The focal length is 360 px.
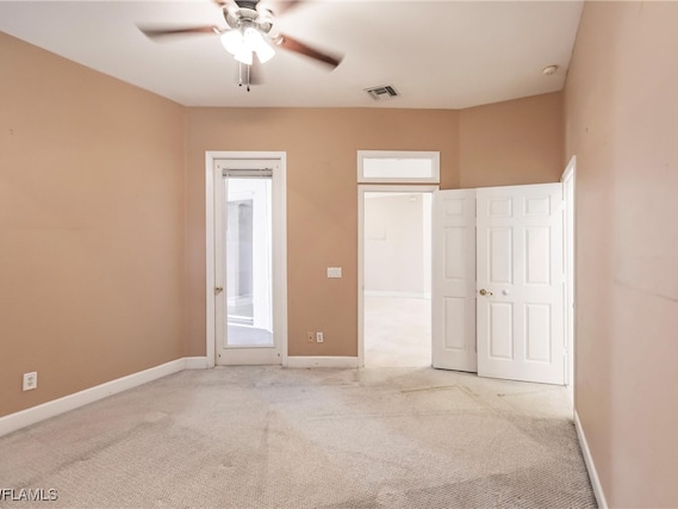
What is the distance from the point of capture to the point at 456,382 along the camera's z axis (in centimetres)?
372

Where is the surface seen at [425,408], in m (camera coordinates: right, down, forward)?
(0.76, 1.33, 3.11)

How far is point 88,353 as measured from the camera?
342 centimetres

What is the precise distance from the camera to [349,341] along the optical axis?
168 inches

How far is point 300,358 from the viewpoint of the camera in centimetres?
428

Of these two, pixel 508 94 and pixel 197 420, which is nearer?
pixel 197 420

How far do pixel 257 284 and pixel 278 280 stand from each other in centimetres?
30

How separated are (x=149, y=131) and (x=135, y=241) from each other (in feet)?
3.88

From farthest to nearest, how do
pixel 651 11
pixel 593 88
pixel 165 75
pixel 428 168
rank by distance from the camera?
1. pixel 428 168
2. pixel 165 75
3. pixel 593 88
4. pixel 651 11

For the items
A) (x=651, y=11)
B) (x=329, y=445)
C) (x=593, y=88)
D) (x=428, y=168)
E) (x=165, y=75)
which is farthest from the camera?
(x=428, y=168)

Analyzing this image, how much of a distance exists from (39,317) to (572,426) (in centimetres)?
435

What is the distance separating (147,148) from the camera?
3949 mm

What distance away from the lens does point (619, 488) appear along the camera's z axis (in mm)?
1525

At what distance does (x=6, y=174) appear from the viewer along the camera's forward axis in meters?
2.89

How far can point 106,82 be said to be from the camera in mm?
3560

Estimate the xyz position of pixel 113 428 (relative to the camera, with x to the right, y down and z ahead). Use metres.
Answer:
(-1.73, 1.34, 2.89)

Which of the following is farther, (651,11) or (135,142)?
(135,142)

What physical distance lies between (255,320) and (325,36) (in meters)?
3.14

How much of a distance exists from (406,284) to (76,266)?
25.7ft

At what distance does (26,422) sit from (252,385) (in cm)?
175

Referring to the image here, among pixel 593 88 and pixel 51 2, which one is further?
pixel 51 2

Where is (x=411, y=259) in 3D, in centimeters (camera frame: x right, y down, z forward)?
(201, 13, 984)

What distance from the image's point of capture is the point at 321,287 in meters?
4.30
